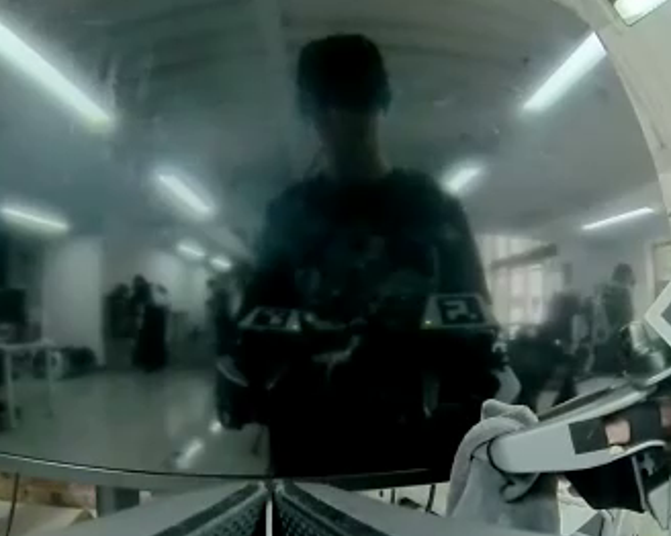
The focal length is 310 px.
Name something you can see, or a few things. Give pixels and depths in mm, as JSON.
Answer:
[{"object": "TV screen", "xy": [230, 183], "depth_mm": 229}]

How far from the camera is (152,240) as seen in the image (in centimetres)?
21.5

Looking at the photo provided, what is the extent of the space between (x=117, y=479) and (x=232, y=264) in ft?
0.621

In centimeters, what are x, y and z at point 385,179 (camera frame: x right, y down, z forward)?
(4.1, -7.1, 25.3)

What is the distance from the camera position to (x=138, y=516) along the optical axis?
5.5 cm

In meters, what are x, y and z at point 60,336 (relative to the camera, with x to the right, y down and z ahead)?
(-0.216, 0.046, 0.180)

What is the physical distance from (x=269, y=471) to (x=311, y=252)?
175 mm

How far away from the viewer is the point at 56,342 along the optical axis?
17.7 centimetres

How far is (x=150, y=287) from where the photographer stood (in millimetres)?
209

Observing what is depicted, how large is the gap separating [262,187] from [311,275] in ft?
0.254

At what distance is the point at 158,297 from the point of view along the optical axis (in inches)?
8.23

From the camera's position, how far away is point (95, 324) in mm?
191

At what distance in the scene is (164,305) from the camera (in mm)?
209

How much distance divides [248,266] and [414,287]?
12.8cm

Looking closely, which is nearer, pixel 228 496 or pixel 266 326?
pixel 228 496

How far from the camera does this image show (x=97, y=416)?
173 mm

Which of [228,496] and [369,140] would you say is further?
[369,140]

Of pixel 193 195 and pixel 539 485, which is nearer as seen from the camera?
pixel 539 485
